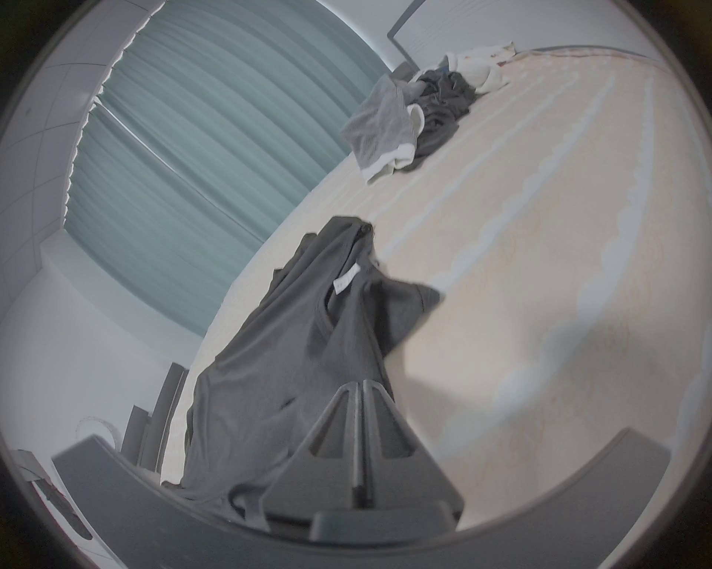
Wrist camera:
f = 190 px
Measured from the camera, the surface at [298, 275] is 25.8cm away.
In this image, the depth of the surface at [508, 336] is roughly 7.5cm.
Of the surface at [475, 360] and the surface at [304, 190], the more distant from the viewpoint is the surface at [304, 190].
Between the surface at [259, 138] and the surface at [431, 333], the one that comes first in depth is the surface at [431, 333].
Straight-line distance, the surface at [508, 336] to the surface at [475, 360]: 2.0cm.
